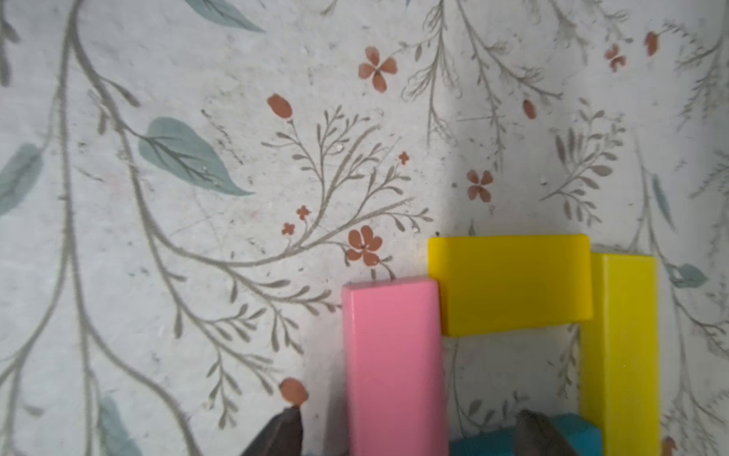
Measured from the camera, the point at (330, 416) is 13.2 cm away.
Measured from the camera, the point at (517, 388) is 14.8 cm away.
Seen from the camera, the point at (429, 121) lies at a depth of 14.3 cm.
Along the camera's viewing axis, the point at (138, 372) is 12.0 cm out.
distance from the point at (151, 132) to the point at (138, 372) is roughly 6.2 cm
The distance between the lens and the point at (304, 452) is 13.0 cm.
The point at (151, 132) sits 12.2 cm from the camera.
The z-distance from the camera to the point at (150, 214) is 12.2 cm.
